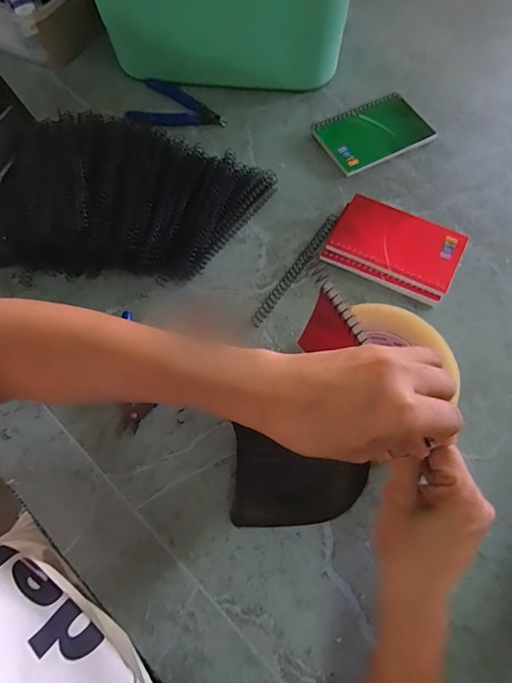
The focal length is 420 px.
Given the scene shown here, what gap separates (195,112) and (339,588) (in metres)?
0.566

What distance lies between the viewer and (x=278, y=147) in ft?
1.741

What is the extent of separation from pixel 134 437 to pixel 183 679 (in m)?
0.192

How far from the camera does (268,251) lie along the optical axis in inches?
18.45

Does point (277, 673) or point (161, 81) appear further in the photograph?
point (161, 81)

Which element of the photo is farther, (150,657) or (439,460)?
(150,657)

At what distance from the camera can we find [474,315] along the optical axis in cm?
42.9

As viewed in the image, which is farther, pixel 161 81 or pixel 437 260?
pixel 161 81

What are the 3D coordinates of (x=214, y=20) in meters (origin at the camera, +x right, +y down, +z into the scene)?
(-0.048, -0.374, 0.513)

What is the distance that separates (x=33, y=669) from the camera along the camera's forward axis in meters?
0.199

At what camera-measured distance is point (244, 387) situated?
0.731 ft

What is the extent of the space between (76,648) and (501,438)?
361 mm

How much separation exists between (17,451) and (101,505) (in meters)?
0.096

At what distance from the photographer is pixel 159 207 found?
17.84 inches

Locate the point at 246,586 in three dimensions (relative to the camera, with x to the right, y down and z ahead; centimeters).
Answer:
(-0.8, 19.8, 32.7)

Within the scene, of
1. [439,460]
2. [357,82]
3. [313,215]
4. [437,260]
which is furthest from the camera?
[357,82]

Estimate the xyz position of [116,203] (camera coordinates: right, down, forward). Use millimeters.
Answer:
(-139, -138, 433)

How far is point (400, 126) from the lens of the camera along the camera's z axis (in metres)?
0.535

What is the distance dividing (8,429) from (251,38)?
51.9 centimetres

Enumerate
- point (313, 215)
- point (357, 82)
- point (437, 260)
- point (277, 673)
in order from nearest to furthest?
1. point (277, 673)
2. point (437, 260)
3. point (313, 215)
4. point (357, 82)

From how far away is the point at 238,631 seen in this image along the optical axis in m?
0.316

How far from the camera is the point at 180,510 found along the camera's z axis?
1.169 feet

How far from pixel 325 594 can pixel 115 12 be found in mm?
671
